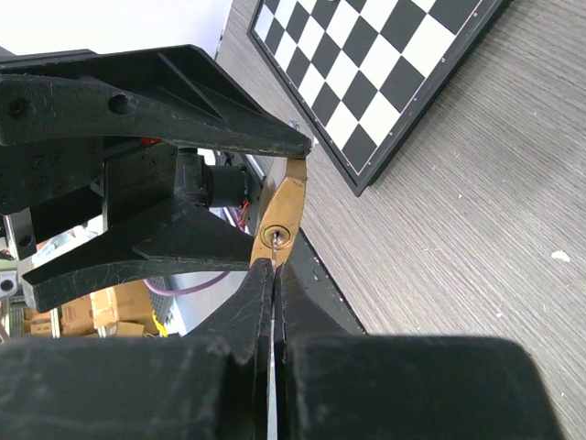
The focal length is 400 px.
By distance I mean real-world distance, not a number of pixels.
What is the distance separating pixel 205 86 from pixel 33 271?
0.385 ft

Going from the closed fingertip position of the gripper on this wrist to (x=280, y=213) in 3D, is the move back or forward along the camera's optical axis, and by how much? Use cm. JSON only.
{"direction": "forward", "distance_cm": 2.2}

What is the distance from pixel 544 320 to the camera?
0.274m

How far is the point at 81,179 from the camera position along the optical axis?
177 millimetres

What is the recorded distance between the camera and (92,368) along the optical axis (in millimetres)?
32

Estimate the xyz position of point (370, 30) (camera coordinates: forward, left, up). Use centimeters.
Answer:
(36.2, -7.0, 17.3)

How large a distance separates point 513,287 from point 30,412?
0.318 metres

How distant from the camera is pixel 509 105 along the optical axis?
286 mm

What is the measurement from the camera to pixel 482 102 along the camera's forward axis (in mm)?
303

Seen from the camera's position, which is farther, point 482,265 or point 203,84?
point 482,265

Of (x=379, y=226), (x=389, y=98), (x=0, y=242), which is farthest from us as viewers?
(x=379, y=226)

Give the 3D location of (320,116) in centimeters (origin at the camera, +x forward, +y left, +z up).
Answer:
(42.7, -3.0, 11.1)

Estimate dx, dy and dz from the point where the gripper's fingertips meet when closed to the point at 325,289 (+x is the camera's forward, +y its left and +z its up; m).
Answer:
(0.315, -0.044, -0.064)

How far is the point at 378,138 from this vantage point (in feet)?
1.188

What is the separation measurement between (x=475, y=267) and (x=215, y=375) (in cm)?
31.6

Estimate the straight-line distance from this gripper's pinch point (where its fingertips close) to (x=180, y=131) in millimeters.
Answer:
66

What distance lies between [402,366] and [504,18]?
0.329 meters

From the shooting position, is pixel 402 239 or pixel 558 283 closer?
pixel 558 283

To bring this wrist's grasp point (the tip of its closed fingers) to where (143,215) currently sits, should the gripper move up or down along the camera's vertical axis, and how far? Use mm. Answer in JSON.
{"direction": "up", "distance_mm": 20}

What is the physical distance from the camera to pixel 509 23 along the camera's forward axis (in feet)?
0.930

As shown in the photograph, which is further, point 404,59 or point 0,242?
point 404,59

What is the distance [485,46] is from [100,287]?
0.308 m

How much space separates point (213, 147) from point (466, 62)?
0.240 meters

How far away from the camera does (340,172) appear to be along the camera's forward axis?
0.403m

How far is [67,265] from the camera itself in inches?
7.17

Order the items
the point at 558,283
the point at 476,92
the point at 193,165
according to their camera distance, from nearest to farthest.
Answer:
1. the point at 558,283
2. the point at 476,92
3. the point at 193,165

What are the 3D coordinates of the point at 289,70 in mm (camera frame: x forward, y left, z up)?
(469, 4, 178)
